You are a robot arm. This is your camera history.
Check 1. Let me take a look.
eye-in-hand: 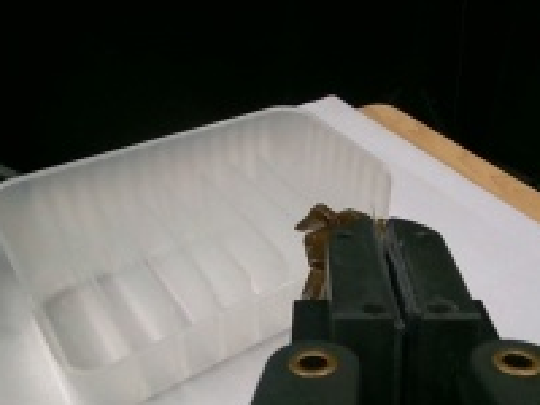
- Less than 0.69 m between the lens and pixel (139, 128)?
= no
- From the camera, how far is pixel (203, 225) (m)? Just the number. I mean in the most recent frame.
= 0.47
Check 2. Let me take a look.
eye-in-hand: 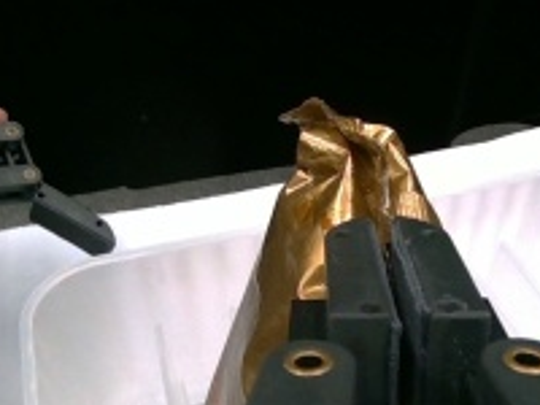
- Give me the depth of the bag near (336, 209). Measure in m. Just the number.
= 0.13
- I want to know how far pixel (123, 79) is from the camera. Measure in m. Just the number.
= 1.05
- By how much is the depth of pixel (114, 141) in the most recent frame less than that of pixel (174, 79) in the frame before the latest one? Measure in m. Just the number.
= 0.21
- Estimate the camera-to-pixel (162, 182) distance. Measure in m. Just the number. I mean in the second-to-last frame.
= 0.44
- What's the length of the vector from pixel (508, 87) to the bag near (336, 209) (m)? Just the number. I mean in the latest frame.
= 1.29
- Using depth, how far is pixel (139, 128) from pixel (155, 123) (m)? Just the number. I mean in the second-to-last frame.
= 0.04
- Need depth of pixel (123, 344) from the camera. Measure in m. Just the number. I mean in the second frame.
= 0.23
